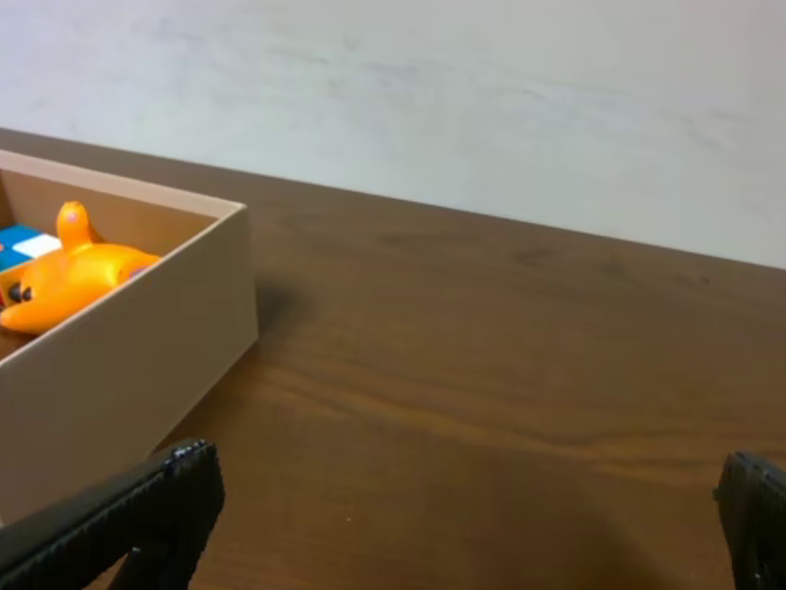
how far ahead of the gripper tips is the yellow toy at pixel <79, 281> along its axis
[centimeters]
approx. 17.0 centimeters
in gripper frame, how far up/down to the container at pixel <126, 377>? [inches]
2.9 inches down
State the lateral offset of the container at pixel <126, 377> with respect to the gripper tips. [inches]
6.6 inches left
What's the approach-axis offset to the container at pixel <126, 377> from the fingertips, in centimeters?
approx. 14.4 centimeters
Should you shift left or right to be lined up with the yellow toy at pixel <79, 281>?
left
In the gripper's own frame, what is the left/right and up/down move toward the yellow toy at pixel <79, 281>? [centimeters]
19.5 centimeters left, 3.4 centimeters down
